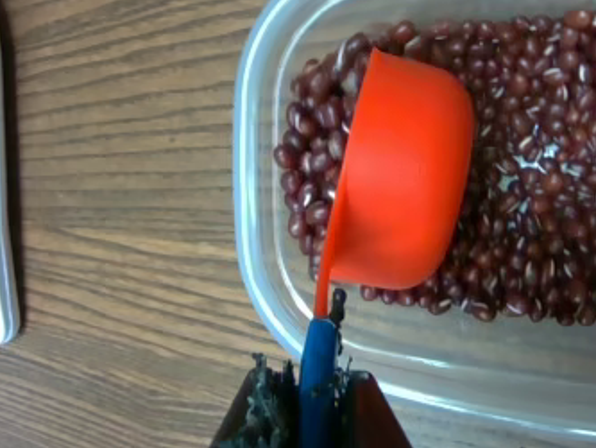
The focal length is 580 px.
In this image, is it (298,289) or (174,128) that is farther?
(174,128)

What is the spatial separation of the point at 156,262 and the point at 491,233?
16.0 centimetres

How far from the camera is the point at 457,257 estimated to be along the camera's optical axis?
0.176 metres

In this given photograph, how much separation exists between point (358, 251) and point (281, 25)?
0.205 feet

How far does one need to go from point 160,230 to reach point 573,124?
0.181m

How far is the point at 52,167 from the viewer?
29.7cm

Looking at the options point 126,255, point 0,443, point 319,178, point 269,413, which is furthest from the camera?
point 0,443

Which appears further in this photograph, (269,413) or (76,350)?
(76,350)

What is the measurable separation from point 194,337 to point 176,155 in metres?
0.083

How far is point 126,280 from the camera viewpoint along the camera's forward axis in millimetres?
283

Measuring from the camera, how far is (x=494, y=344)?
0.207 m

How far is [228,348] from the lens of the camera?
0.856 ft

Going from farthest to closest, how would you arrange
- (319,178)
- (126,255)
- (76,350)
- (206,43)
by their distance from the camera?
1. (76,350)
2. (126,255)
3. (206,43)
4. (319,178)

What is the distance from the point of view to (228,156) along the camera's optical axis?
9.82 inches

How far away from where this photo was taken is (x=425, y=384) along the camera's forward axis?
22.0 cm

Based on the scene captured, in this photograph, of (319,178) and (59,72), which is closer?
(319,178)

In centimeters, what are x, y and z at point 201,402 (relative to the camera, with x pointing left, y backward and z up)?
(4.3, -27.1, -8.0)

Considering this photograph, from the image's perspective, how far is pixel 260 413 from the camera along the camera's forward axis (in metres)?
0.075

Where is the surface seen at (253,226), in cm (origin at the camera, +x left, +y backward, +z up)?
(1.2, -16.0, -0.1)

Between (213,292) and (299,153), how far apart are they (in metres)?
0.117

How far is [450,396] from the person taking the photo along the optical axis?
216 millimetres

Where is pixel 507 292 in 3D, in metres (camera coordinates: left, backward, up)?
(-0.063, -0.172, -0.021)
